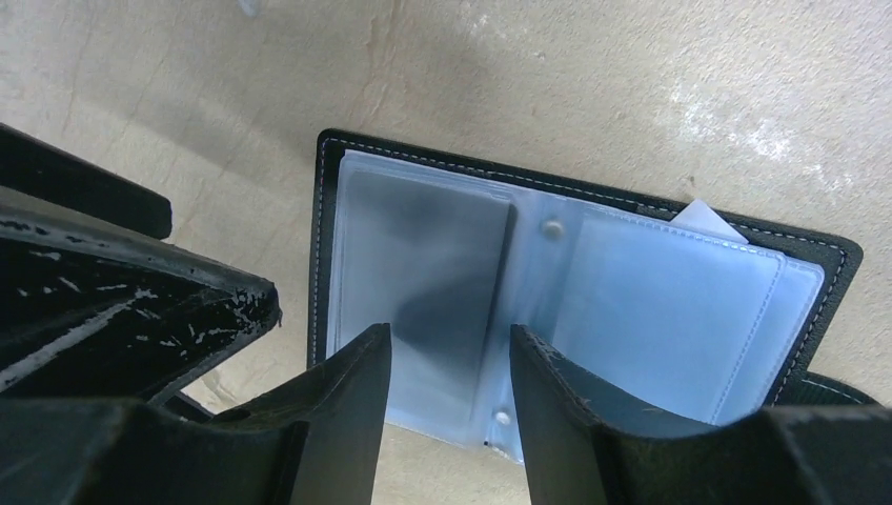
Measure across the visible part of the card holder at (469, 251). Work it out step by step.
True span ≈ 15.6 cm
Edge pixels: (312, 270), (790, 373)
Span in pixels = √((790 − 312)² + (373 − 270)²) = 489 px
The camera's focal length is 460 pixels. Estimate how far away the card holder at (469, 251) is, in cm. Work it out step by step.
Distance = focal length × true span / span in pixels = 460 × 15.6 / 489 = 14.7 cm
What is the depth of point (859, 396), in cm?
13.2
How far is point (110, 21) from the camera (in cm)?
16.1
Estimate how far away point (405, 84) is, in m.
0.140
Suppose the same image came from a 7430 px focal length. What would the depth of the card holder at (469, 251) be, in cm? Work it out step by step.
Distance = focal length × true span / span in pixels = 7430 × 15.6 / 489 = 237.0 cm
